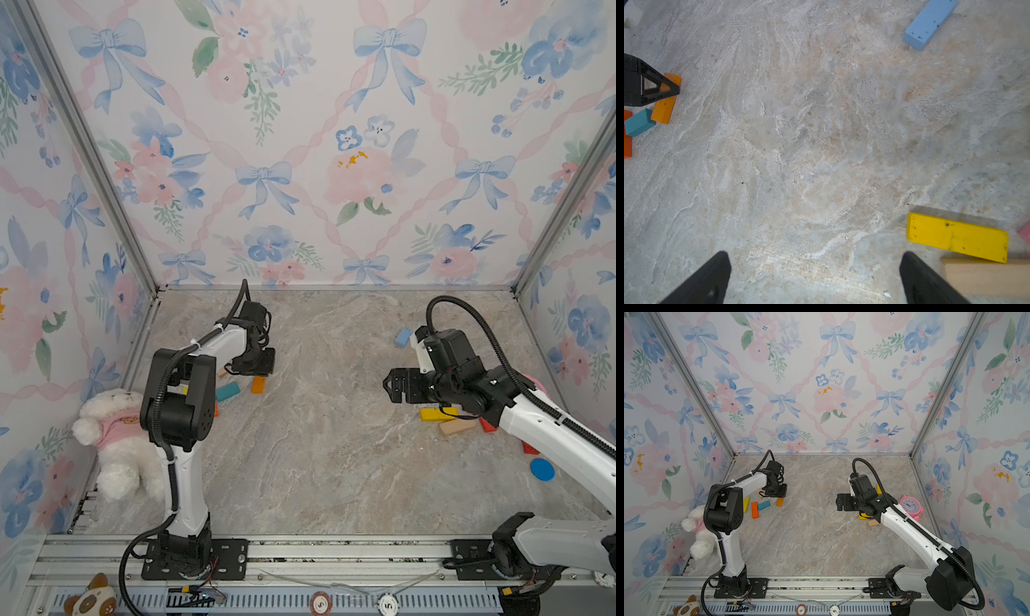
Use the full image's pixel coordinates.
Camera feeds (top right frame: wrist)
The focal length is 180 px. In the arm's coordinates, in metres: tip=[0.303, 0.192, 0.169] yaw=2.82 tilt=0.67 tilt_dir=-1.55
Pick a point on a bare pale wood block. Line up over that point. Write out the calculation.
Bare pale wood block: pixel (996, 277)
Spot straight below the gripper: (848, 218)
Error right in the image ≈ 0.153 m
Error up in the image ≈ -0.047 m
Image right, in the arm's axes = (cos(yaw), sin(yaw)) = (cos(2.82), sin(2.82)) = (-0.949, 0.316)
Image up, in the arm's axes = (-sin(yaw), cos(yaw)) = (-0.316, -0.949)
Move = error right * image right + error up * image up = 0.153 * (-0.949, 0.316) + (-0.047) * (-0.316, -0.949) = (-0.130, 0.093) m
New position = tip + move = (0.303, 0.192) + (-0.130, 0.093) = (0.173, 0.285) m
Distance to move = sqrt((-0.130)^2 + 0.093^2) = 0.160 m
Lined up already (within 0.02 m)? 0.160 >= 0.02, so no
